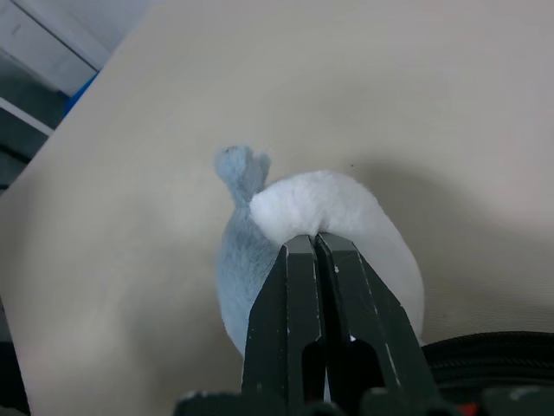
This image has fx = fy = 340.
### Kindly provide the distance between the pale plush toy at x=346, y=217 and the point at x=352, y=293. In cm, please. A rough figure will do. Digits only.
3

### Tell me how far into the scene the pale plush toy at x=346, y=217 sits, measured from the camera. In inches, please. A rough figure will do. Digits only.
4

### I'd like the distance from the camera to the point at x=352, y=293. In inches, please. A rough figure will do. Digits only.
3

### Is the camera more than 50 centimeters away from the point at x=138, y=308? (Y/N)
N

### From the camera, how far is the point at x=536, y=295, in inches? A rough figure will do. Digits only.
5

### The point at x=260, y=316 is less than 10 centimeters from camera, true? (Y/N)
Y

